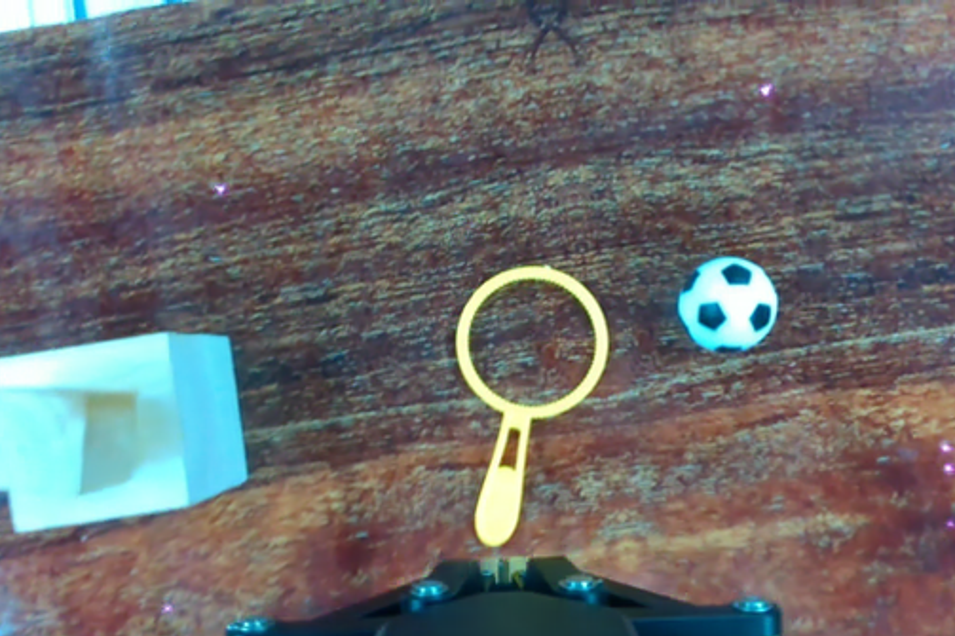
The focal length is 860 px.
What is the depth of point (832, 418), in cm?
32.9
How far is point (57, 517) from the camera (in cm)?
27.5
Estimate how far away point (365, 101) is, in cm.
33.4
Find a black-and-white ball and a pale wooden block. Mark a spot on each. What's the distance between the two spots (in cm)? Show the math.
Black-and-white ball: at (728, 295), depth: about 29.7 cm
Pale wooden block: at (164, 452), depth: about 27.6 cm
Difference in the image plane: about 19.4 cm
Depth difference = 29.7 - 27.6 = 2.1 cm
Total distance = sqrt(difference in the image plane^2 + depth difference^2) = sqrt(19.4^2 + 2.1^2) = 19.5 cm
